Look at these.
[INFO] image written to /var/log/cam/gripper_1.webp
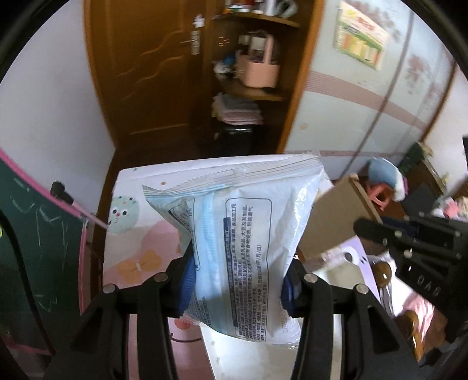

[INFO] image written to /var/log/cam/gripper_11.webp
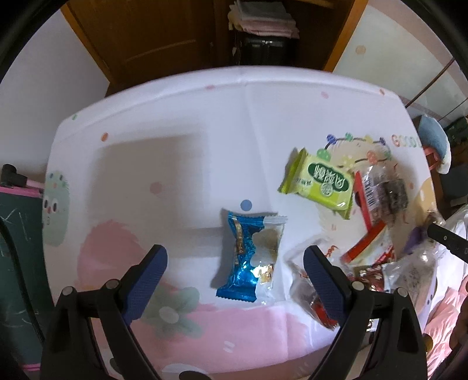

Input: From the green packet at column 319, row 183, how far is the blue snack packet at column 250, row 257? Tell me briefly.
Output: ~8.9 centimetres
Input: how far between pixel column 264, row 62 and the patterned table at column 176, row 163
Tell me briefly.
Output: About 85.6 centimetres apart.
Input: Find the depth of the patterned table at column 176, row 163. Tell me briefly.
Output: Approximately 17.2 centimetres.
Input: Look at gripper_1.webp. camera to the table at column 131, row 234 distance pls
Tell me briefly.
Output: Maybe 37.0 centimetres.
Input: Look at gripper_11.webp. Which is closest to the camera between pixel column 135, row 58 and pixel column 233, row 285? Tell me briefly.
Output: It looks like pixel column 233, row 285 is nearer.
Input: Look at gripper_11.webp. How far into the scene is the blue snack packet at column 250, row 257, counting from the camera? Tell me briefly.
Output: It's about 13.1 centimetres away.
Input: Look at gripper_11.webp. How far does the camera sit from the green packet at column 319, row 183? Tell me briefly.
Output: Estimated at 14.9 centimetres.
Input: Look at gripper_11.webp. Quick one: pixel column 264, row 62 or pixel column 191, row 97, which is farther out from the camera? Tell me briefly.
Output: Probably pixel column 264, row 62.
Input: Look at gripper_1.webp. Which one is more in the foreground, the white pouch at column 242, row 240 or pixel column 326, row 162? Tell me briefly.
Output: The white pouch at column 242, row 240 is nearer.
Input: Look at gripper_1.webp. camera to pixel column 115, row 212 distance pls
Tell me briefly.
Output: The depth is 39.7 centimetres.
